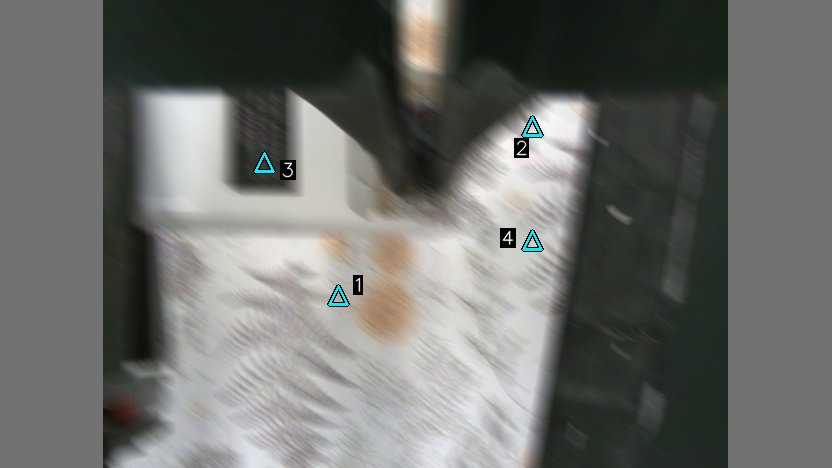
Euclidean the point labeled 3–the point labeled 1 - 22 cm.
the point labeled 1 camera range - 34 cm.
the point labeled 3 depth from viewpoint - 13 cm.
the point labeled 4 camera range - 33 cm.
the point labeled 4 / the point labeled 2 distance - 8 cm.
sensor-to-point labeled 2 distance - 33 cm.
